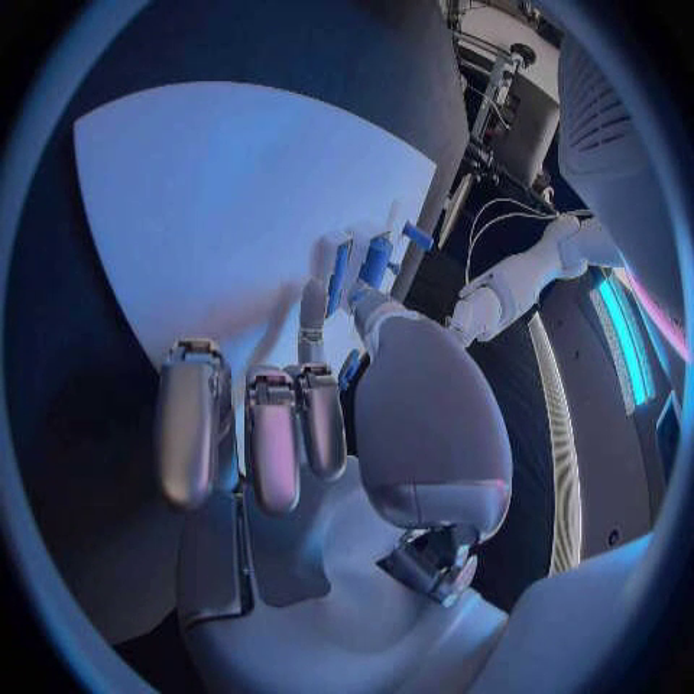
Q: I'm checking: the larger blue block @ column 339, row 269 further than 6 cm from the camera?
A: Yep.
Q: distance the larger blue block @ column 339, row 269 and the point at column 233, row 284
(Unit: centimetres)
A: About 7.8 cm.
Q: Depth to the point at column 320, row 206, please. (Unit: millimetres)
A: About 106 mm.
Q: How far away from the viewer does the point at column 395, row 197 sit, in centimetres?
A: About 18.5 cm.
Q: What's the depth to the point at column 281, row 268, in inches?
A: About 4.1 in.
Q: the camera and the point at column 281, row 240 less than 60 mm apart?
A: Nope.
